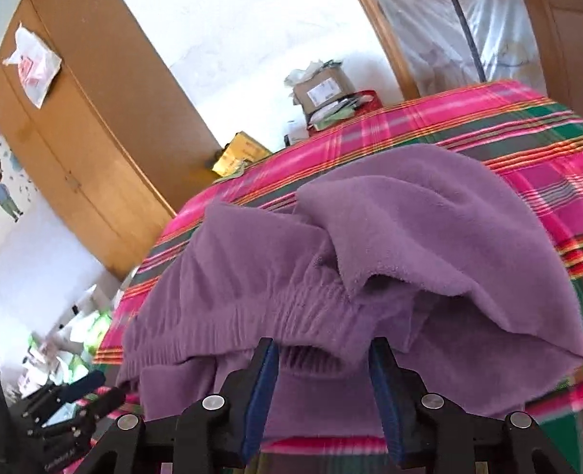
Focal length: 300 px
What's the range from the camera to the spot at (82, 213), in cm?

It's roughly 126.5 centimetres from the lens.

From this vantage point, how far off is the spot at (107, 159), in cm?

It's roughly 101.5 centimetres from the lens.

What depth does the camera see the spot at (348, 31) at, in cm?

It's 101.9 centimetres away.

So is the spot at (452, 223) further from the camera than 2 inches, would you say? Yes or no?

yes

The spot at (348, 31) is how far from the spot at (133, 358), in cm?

Around 131.0 centimetres.

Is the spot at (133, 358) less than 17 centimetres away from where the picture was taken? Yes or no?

no

